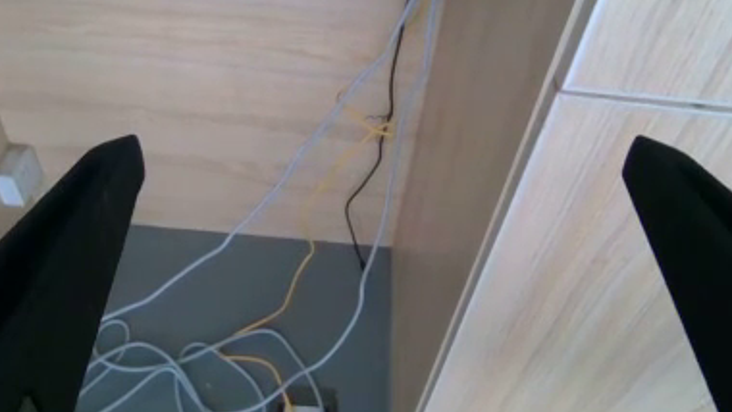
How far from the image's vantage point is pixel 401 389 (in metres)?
0.989

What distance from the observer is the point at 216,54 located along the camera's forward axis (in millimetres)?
997

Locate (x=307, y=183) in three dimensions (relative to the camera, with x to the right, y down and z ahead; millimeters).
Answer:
(-110, -40, 1196)

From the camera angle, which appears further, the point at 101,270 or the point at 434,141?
the point at 434,141

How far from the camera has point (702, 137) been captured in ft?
1.441

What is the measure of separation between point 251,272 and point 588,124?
913 millimetres

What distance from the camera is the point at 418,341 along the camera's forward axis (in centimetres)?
86.3

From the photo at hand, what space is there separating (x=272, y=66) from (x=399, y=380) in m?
0.539

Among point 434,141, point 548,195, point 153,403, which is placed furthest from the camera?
point 153,403

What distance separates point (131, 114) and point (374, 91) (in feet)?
1.409

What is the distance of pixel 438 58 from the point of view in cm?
89.5

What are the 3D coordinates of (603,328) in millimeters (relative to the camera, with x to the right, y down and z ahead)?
(228, 118, 625)

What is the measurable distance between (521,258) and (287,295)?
740mm

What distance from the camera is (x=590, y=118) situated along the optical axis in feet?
1.423

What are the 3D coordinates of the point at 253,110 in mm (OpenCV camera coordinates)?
(-191, -161, 1073)

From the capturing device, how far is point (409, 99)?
1.022 m

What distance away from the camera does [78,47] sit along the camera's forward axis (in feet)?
3.272

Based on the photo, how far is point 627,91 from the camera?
1.361ft

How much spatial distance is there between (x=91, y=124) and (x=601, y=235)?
36.10 inches

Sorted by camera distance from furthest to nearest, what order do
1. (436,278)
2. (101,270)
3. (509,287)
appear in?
(436,278), (509,287), (101,270)

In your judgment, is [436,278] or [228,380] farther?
[228,380]

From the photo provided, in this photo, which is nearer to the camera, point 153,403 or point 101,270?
point 101,270

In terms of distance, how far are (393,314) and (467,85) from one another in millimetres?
574
